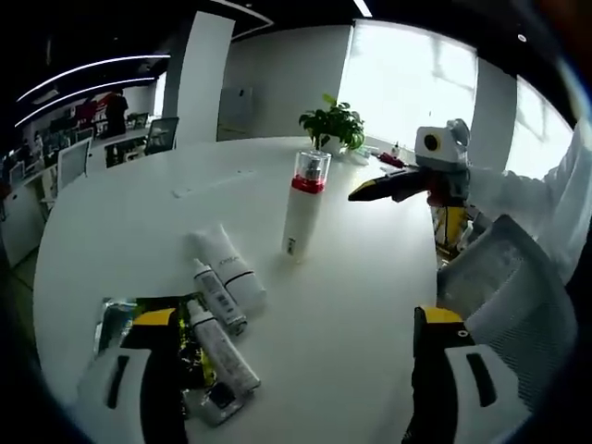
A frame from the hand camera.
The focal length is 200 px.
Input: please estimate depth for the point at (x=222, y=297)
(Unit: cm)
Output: 19.1 cm
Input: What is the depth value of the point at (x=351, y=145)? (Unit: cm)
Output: 105.2 cm
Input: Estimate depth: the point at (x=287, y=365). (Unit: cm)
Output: 16.0 cm
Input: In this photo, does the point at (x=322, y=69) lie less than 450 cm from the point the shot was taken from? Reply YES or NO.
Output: YES
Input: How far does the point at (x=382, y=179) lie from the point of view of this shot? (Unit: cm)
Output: 26.7 cm
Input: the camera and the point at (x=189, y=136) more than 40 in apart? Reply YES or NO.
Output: YES
